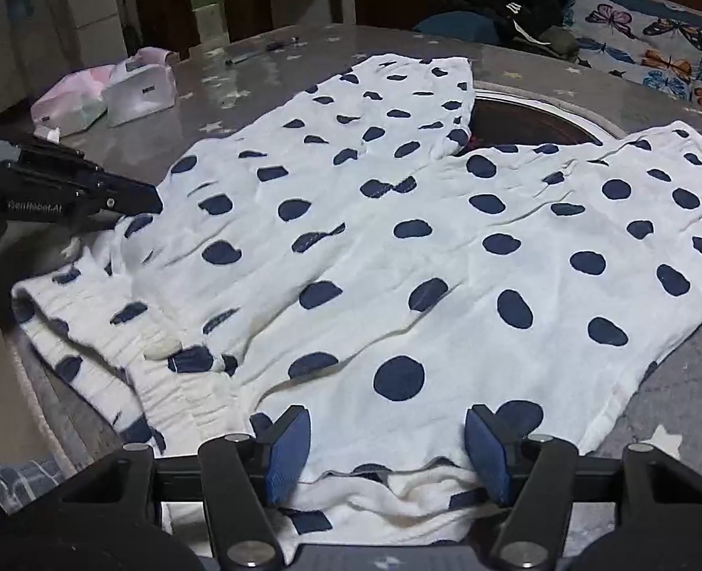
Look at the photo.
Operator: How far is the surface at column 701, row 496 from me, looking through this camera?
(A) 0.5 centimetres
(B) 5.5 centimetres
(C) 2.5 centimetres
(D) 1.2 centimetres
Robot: (B) 5.5 centimetres
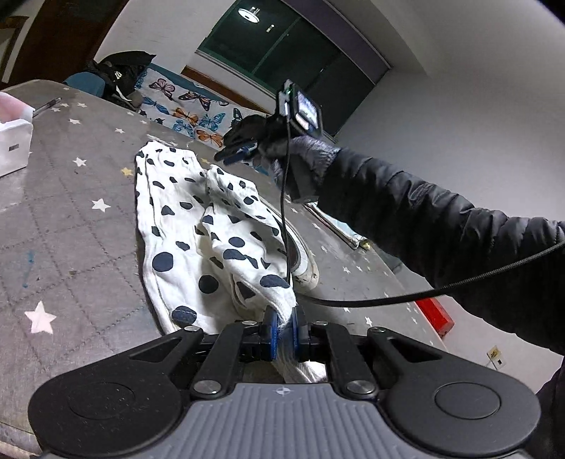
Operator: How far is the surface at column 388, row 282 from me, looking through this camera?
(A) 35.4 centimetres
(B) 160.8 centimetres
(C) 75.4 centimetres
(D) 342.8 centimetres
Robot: (C) 75.4 centimetres
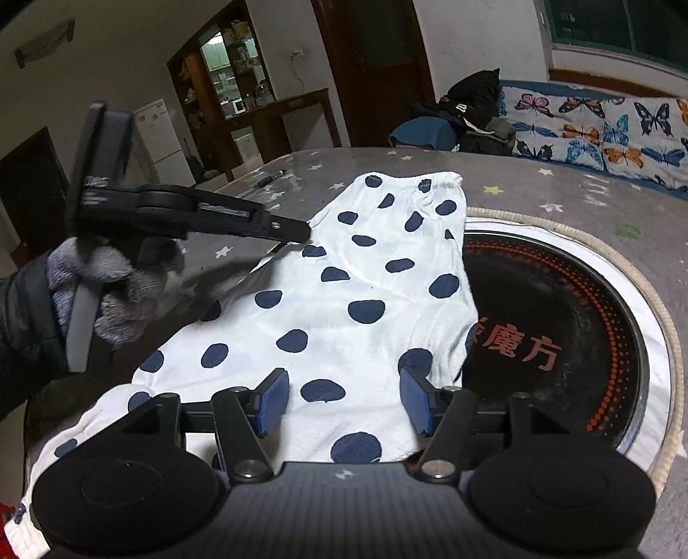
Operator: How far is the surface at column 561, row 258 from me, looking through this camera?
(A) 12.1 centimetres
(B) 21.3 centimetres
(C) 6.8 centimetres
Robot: (B) 21.3 centimetres
